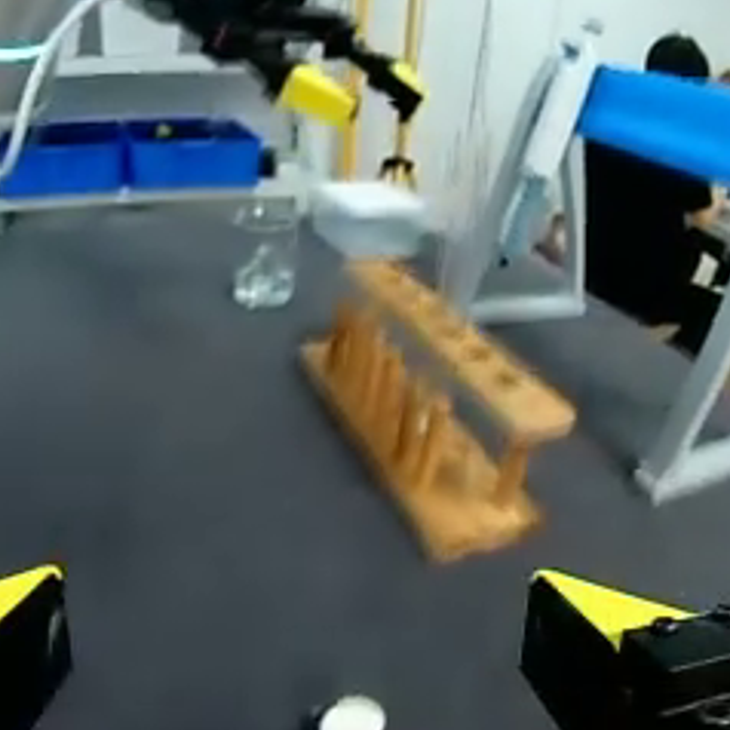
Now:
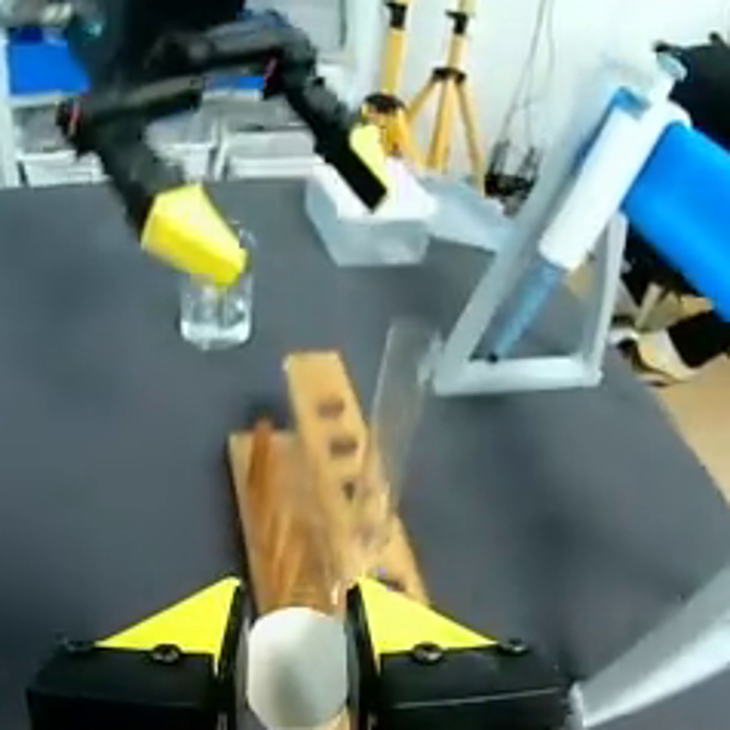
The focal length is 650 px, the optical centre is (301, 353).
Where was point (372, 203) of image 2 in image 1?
[413, 107]
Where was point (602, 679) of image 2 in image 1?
[657, 454]
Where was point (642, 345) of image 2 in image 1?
hidden
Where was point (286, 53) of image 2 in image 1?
[340, 23]
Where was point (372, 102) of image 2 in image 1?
hidden
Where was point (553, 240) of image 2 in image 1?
[530, 161]
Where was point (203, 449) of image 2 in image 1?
[276, 363]
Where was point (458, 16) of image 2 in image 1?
[402, 107]
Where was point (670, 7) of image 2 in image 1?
hidden
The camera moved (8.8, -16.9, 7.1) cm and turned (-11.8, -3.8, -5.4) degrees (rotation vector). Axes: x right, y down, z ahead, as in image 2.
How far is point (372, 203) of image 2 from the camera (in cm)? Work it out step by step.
Match in image 1: (413, 107)
Lens distortion: too large to triangulate
Estimated depth: about 29.6 cm
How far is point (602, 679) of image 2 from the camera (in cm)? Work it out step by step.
Match in image 1: (657, 454)
Lens distortion: too large to triangulate
Estimated depth: about 29.9 cm
